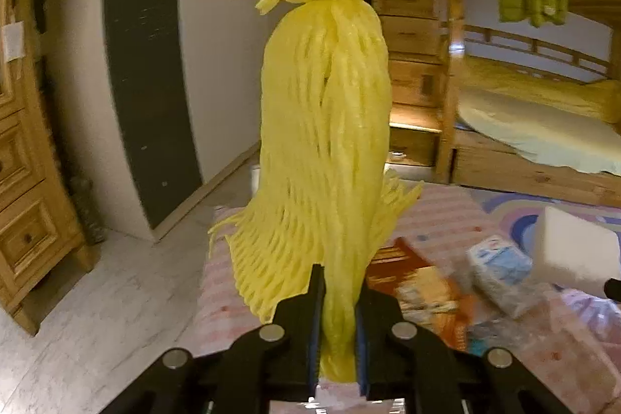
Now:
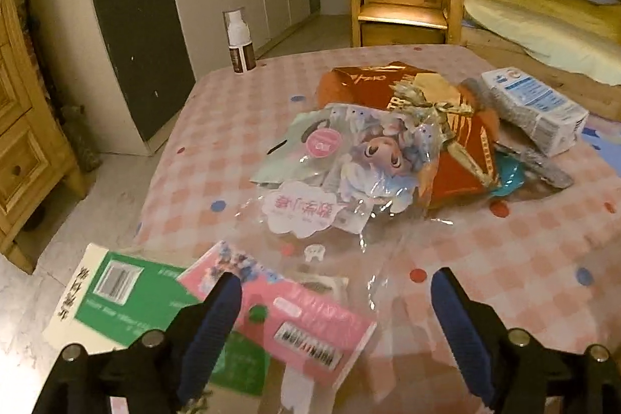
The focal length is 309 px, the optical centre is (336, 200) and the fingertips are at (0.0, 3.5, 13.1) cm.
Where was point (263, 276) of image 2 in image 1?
out of view
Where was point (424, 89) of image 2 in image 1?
[422, 289]
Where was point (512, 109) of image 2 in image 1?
[488, 284]
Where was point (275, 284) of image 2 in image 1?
out of view
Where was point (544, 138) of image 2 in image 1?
[510, 308]
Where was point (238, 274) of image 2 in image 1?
out of view
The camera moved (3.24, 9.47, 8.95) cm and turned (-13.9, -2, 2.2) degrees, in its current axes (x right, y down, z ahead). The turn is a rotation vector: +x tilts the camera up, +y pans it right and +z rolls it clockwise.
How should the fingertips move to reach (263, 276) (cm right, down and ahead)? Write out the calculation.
Match in image 1: out of view, so can't triangulate
Estimated depth ≈ 14.0 cm
Right of the camera ≈ -3.4 cm
Down from the camera ≈ 3.6 cm
Offset = (right, down, depth) - fingertips = (-3.4, 3.6, 14.0) - (0.0, 3.5, 13.1) = (-3.4, 0.1, 0.9) cm
Between the fingers? maybe
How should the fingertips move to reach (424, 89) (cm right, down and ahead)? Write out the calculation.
Match in image 1: (422, 289)
Lens distortion: too large to triangulate
Estimated depth ≈ 21.2 cm
Right of the camera ≈ 6.5 cm
Down from the camera ≈ -8.2 cm
Offset = (right, down, depth) - fingertips = (6.5, -8.2, 21.2) - (0.0, 3.5, 13.1) = (6.5, -11.7, 8.1) cm
Between the fingers? no
